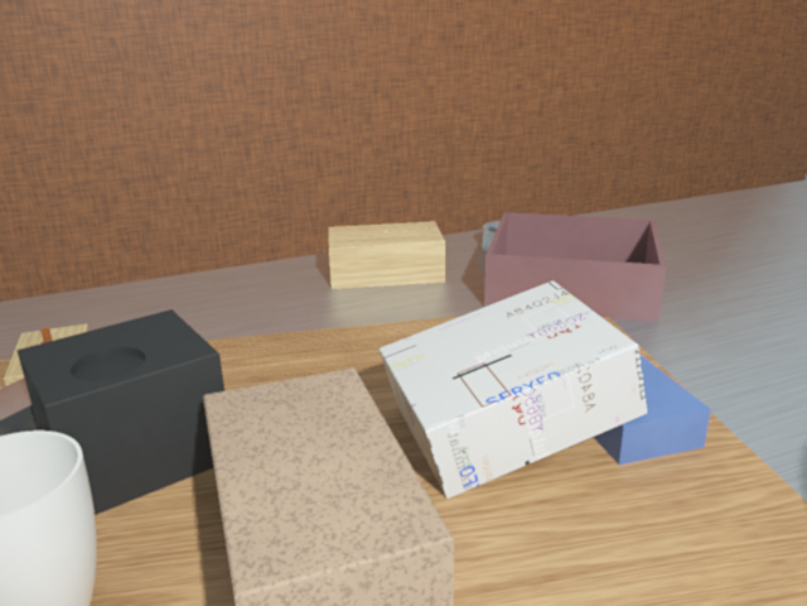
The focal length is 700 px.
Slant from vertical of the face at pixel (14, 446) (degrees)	0 deg
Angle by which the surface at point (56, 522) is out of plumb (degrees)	1 deg
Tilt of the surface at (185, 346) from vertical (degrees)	90 deg
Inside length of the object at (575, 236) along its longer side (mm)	114 millimeters
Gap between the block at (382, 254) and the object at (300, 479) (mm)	221 millimeters
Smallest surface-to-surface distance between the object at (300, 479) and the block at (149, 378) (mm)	12 millimeters
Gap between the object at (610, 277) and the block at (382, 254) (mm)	38 millimeters
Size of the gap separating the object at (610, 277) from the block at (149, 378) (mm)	222 millimeters
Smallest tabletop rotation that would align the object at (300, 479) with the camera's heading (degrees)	18 deg
